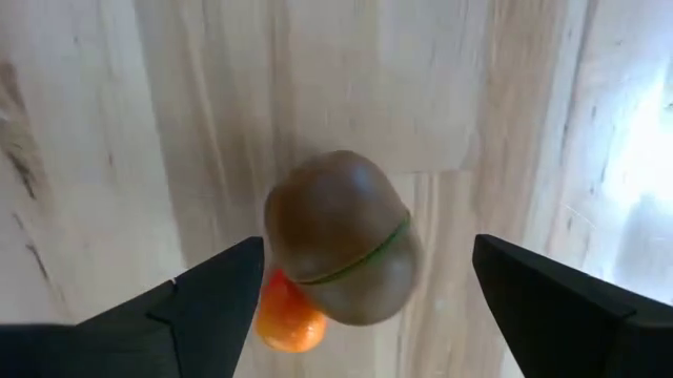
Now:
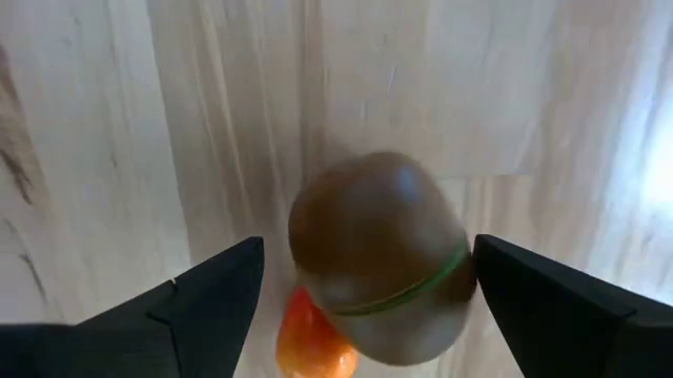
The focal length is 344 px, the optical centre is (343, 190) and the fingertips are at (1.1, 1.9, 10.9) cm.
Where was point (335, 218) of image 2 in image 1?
[303, 209]
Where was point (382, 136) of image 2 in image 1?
[344, 138]
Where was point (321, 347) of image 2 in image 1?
[294, 316]
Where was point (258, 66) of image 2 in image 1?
[235, 78]
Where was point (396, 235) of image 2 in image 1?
[355, 221]
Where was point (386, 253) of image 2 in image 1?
[343, 237]
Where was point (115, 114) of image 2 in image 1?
[110, 118]
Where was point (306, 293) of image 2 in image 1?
[281, 271]
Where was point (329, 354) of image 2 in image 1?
[301, 321]
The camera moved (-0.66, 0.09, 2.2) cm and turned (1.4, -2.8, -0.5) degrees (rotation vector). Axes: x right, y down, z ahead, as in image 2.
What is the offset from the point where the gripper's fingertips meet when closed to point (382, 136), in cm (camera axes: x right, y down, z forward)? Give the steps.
In image 1: (344, 138)
Lens distortion: small
Without the rotation = (344, 138) rotated by (-1.4, 2.8, 0.5) degrees = (361, 147)
Disparity in x = 361 − 382 = -21 px
Pixels from centre = 361 − 343 = 18 px
Depth = (focal length × move right − pixels from centre × move ahead) / disparity = (344 × (-0.66) − 18 × 2.2) / (-21) = (-227.04 − 39.6) / (-21) = -266.64 / (-21) = 12.7 cm
Right of the camera = (x − centre x) × depth / focal length = (382 − 343) × 12.7 / 344 = 1.4 cm
Down from the camera = (y − centre y) × depth / focal length = (136 − 190) × 12.7 / 344 = -2.0 cm
From the fingertips = (right, down, depth) − fingertips = (1.4, -2.0, 12.7) − (1.1, 1.9, 10.9) = (0.3, -3.9, 1.8) cm
Is that point where the fingertips would close? no
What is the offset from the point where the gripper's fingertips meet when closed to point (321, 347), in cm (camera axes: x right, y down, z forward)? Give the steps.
In image 1: (294, 316)
Lens distortion: small
Without the rotation = (294, 316) rotated by (-1.4, 2.8, 0.5) degrees = (310, 324)
Disparity in y = 324 − 347 = -23 px
Pixels from centre = 324 − 190 = 134 px
Depth = (focal length × move down − pixels from centre × move ahead) / disparity = (344 × 0.09 − 134 × 2.2) / (-23) = (30.96 − 294.8) / (-23) = -263.84 / (-23) = 11.5 cm
Right of the camera = (x − centre x) × depth / focal length = (321 − 343) × 11.5 / 344 = -0.7 cm
Down from the camera = (y − centre y) × depth / focal length = (347 − 190) × 11.5 / 344 = 5.2 cm
From the fingertips = (right, down, depth) − fingertips = (-0.7, 5.2, 11.5) − (1.1, 1.9, 10.9) = (-1.8, 3.3, 0.6) cm
Is that point where the fingertips would close? no
